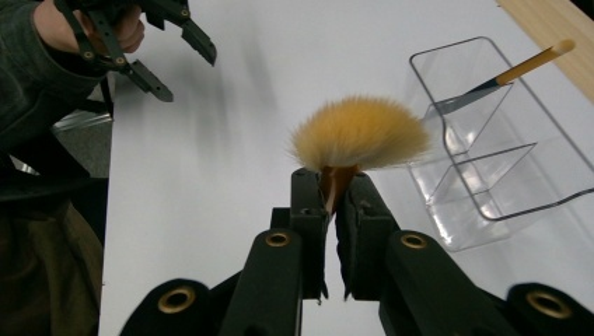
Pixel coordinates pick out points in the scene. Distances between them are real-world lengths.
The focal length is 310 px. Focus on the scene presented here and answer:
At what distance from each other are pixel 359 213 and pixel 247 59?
0.36 m

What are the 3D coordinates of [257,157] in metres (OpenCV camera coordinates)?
(-0.042, -0.011, 0.325)

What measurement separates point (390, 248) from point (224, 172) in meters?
0.27

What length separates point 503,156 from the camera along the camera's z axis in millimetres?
207

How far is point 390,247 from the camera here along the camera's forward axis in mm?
70

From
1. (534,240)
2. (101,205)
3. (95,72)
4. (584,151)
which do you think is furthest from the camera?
(101,205)

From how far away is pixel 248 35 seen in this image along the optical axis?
0.41m

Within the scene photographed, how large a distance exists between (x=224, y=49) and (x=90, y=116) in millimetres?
1143

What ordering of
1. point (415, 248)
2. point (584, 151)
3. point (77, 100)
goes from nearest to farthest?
point (415, 248), point (584, 151), point (77, 100)

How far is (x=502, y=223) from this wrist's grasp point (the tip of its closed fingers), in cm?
14.3

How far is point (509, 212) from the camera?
0.25 metres

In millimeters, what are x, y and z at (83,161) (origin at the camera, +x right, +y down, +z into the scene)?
(-831, -24, 1178)

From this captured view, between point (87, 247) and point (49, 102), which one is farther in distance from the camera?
point (87, 247)

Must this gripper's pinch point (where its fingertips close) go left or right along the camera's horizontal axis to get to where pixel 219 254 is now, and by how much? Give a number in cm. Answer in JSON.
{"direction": "left", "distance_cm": 8.1}

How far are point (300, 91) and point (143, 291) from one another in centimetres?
26.2

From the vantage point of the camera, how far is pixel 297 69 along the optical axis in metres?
0.38

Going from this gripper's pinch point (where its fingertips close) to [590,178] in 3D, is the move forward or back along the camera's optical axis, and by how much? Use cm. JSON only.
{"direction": "forward", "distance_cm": 5.4}

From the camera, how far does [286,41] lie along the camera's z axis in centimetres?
40.1

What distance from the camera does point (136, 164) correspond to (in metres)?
0.34

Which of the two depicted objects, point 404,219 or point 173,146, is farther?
point 173,146

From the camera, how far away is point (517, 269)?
242 millimetres

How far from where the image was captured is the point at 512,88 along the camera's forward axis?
211 millimetres

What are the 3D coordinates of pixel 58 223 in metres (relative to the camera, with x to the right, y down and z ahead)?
(-0.327, 0.076, 0.414)

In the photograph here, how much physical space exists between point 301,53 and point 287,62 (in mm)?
22

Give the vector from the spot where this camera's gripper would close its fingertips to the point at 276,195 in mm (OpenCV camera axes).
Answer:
(-29, 21, 189)

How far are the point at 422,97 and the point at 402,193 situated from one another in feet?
0.33

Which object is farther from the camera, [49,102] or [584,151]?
[49,102]
